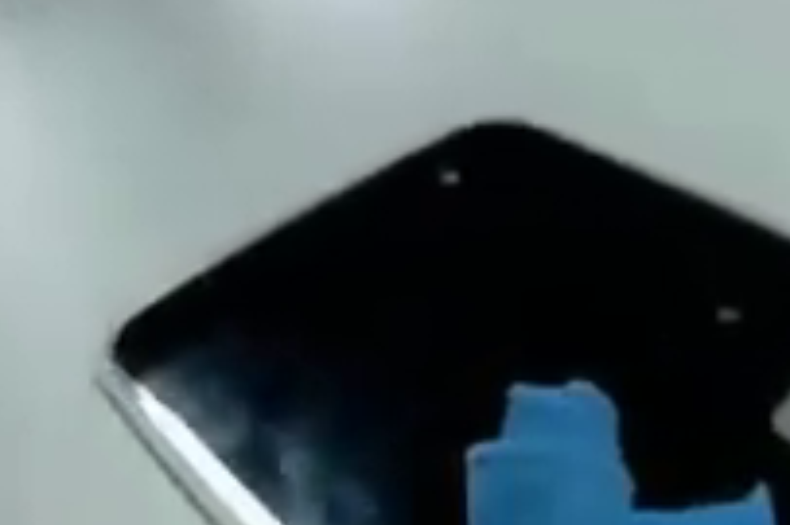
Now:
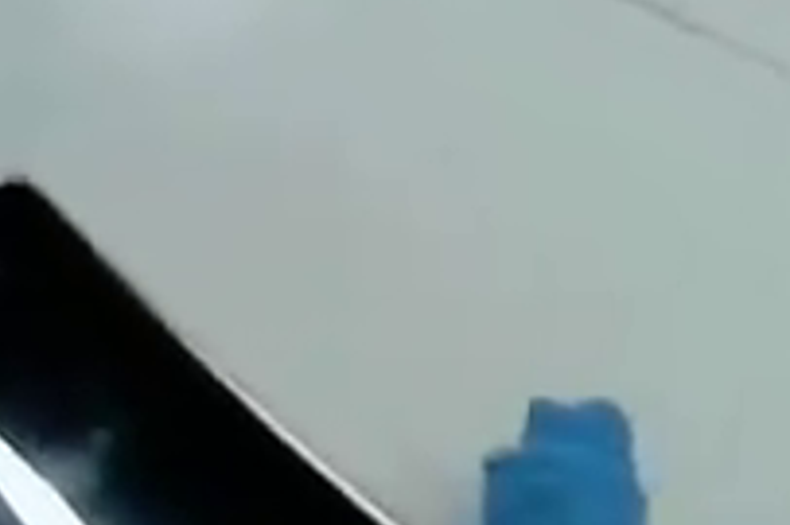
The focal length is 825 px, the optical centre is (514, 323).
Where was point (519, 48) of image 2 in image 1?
out of view
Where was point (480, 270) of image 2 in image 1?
out of view
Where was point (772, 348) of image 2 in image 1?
out of view
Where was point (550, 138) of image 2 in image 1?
out of view
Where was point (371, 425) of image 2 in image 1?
out of view
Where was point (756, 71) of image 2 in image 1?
out of view
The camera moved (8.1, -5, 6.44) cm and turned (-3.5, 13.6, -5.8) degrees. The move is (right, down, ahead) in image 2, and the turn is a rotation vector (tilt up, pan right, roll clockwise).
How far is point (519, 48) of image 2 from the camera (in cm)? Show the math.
In image 1: out of view, so can't triangulate
Depth ~ 33.7 cm
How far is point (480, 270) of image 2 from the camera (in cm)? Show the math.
In image 1: out of view, so can't triangulate
Depth ~ 22.9 cm
